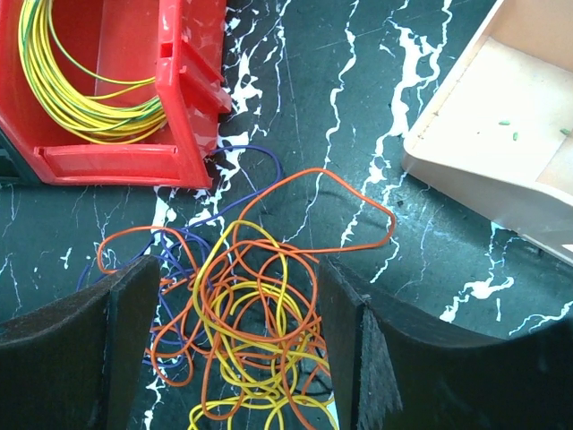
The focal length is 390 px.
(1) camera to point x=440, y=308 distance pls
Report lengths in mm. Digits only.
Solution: 210
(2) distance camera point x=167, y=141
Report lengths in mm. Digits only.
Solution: 251
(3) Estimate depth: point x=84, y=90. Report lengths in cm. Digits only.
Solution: 26
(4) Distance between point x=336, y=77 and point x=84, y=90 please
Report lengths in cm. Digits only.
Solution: 17
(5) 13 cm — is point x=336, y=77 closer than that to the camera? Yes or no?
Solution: No
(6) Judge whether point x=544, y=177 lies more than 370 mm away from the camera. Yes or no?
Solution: No
